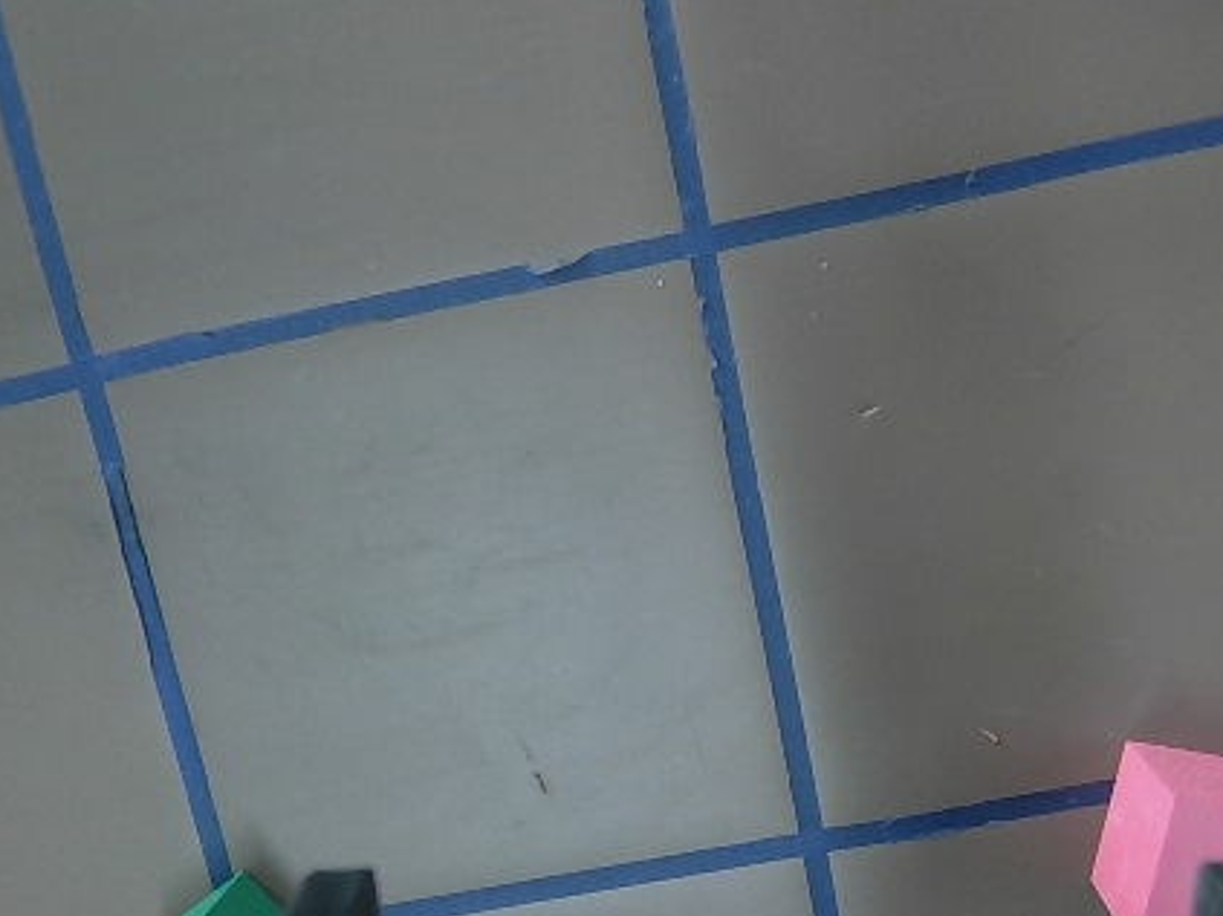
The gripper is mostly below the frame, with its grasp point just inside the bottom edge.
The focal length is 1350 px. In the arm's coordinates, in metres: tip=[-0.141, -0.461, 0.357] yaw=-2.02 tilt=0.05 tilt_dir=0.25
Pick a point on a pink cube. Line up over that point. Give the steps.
Pink cube: at (1189, 810)
Where the gripper would land: (770, 505)
Offset right in the picture ≈ 0.141 m
Offset up in the picture ≈ -0.097 m
Picture right, in the arm's axes = (cos(yaw), sin(yaw)) = (cos(-2.02), sin(-2.02)) = (-0.434, -0.901)
Picture up, in the arm's axes = (-sin(yaw), cos(yaw)) = (0.901, -0.434)
Move = offset right × picture right + offset up × picture up = 0.141 × (-0.434, -0.901) + (-0.097) × (0.901, -0.434) = (-0.149, -0.085) m
New position = tip + move = (-0.141, -0.461) + (-0.149, -0.085) = (-0.290, -0.546) m
Distance to move = √((-0.149)² + (-0.085)²) = 0.172 m
Lined up before the move (within 0.02 m)? 0.172 ≥ 0.02, so no
